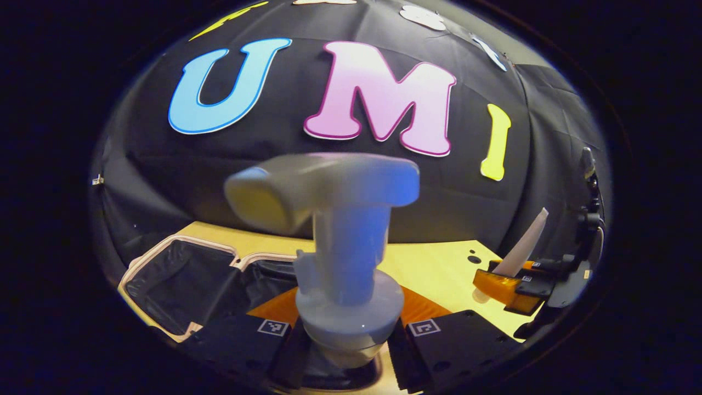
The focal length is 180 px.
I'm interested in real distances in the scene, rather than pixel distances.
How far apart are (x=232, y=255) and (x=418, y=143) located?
1.567ft

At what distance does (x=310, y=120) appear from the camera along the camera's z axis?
11.95 inches

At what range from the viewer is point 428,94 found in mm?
300

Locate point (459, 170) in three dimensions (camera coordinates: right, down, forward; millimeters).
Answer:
(282, -94, 411)

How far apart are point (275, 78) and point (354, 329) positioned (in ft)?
1.376

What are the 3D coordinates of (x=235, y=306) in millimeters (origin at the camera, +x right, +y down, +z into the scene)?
(-194, 195, 187)

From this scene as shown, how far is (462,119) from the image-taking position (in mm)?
342

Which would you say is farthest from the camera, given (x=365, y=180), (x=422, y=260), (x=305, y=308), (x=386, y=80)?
(x=422, y=260)

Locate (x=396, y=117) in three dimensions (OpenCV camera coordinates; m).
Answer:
(0.085, -0.197, 0.323)

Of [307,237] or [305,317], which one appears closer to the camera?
[305,317]

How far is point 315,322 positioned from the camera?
69 millimetres

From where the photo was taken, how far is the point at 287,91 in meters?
0.264

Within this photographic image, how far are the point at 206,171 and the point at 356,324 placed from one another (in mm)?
464

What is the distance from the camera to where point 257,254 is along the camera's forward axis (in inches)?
11.83

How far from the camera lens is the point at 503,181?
458mm

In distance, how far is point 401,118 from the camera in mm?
326

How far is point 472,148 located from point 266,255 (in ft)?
1.884

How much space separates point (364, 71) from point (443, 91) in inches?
7.49

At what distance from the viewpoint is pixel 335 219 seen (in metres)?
0.062

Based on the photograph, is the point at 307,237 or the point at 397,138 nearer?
the point at 397,138

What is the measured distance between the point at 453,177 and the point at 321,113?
1.213 ft

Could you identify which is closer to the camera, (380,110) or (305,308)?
(305,308)

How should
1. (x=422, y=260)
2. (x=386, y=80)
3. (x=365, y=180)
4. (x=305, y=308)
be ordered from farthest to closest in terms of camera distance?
(x=422, y=260), (x=386, y=80), (x=305, y=308), (x=365, y=180)
